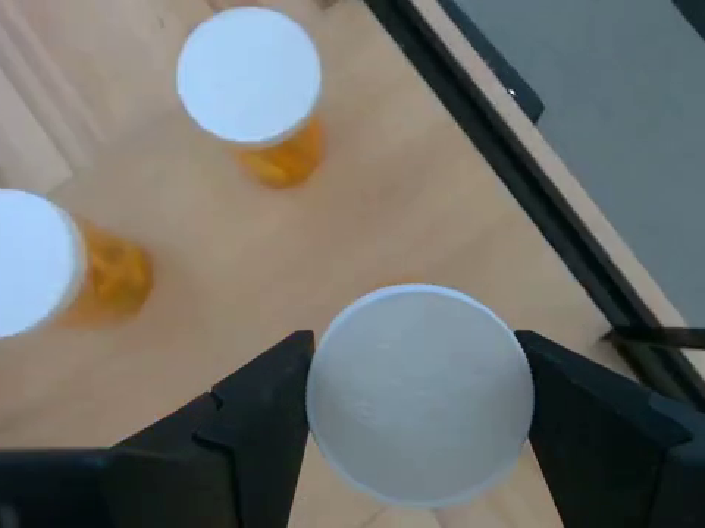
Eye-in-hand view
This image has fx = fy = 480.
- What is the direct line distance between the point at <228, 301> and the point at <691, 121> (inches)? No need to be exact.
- 53in
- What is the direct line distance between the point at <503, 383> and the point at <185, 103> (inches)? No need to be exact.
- 5in
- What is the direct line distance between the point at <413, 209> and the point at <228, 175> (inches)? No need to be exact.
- 3in
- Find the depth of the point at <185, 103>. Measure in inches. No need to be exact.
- 6in
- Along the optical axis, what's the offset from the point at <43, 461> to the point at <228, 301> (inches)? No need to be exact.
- 7in
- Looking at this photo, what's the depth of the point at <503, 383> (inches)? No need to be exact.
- 4in
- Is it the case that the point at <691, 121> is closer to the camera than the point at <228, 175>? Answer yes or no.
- no
